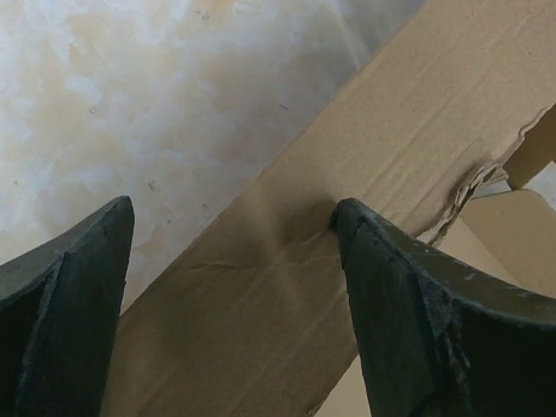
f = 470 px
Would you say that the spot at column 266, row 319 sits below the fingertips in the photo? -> Yes
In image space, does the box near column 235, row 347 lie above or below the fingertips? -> Below
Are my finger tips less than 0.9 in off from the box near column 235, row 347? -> No
